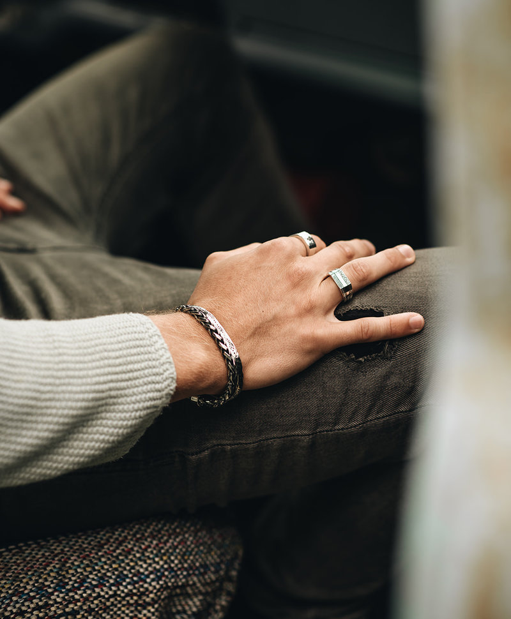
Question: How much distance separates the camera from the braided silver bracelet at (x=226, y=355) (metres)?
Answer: approx. 0.461 m

